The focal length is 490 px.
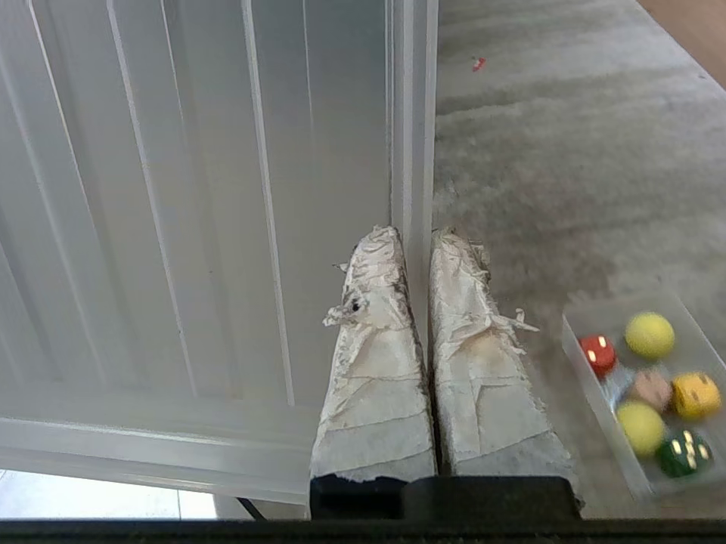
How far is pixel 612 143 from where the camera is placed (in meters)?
1.040

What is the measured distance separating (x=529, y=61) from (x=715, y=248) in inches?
27.01

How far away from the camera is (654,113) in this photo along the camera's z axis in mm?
1082

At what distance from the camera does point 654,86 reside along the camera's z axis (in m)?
1.143

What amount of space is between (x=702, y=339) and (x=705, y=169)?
0.460 metres

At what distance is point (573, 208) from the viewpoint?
3.093 feet

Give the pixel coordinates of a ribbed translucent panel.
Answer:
(151, 190)

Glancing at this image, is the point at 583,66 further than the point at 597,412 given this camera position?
Yes

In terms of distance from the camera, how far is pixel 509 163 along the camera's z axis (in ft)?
3.411

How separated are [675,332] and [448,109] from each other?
725 mm

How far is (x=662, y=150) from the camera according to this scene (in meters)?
1.008

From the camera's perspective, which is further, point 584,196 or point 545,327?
point 584,196

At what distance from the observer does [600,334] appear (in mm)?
748

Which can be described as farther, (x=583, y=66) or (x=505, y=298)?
(x=583, y=66)

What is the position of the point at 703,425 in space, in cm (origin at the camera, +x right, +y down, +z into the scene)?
(46.9, 21.2, 65.7)

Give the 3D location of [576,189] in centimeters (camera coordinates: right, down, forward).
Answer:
(43.0, -16.6, 97.2)

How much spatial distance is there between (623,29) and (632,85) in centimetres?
27.4

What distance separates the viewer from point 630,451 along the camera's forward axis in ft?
1.964
